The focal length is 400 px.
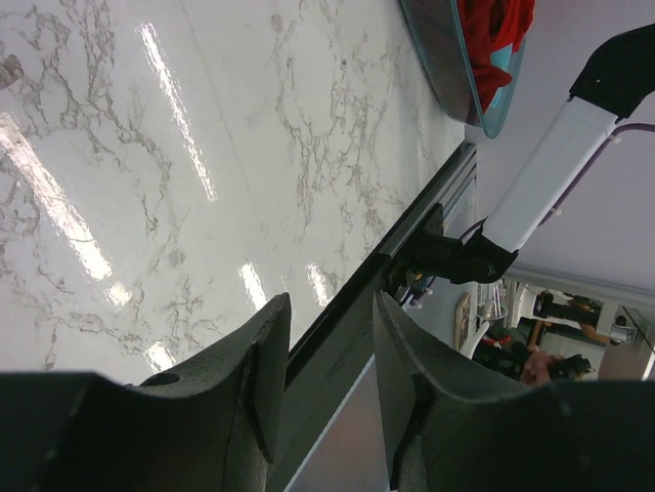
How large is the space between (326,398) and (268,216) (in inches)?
10.18

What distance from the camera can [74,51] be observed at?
0.201 metres

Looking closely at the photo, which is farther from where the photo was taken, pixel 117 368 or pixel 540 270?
pixel 540 270

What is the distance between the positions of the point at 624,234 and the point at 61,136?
882mm

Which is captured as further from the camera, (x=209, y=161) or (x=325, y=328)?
(x=325, y=328)

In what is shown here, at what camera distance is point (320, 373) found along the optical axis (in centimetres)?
46.6

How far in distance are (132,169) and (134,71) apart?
56mm

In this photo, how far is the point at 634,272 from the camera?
2.566 ft

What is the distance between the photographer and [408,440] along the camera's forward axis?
7.6cm

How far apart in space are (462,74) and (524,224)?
0.200 meters

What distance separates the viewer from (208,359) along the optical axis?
0.085 metres

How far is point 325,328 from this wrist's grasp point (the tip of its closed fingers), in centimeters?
32.2

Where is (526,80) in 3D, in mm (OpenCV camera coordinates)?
(333, -289, 686)

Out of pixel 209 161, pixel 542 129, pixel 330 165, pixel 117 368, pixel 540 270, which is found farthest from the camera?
pixel 540 270

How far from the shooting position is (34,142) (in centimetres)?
19.5

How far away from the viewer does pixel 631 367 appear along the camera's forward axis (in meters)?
0.978

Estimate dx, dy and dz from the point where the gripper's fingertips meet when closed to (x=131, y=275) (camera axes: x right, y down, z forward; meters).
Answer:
(-0.125, -0.002, 0.101)

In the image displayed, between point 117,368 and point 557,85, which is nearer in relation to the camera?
point 117,368

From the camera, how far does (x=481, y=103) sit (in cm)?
54.2

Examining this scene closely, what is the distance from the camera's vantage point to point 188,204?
27.5 cm

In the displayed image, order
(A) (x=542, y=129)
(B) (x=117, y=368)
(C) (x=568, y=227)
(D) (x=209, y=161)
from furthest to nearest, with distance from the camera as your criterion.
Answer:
(C) (x=568, y=227) > (A) (x=542, y=129) > (D) (x=209, y=161) > (B) (x=117, y=368)

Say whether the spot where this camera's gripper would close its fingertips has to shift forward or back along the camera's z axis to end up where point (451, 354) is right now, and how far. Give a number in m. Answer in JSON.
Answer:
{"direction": "back", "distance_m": 0.060}

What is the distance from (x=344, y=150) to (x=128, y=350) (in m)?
0.275

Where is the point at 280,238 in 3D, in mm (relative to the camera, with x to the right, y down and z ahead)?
(-48, -9, 364)

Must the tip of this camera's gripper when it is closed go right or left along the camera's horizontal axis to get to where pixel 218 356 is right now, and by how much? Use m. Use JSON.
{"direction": "left", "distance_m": 0.023}

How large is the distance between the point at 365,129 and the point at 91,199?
301 mm

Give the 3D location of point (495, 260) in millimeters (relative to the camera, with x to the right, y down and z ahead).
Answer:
(218, 17, 538)
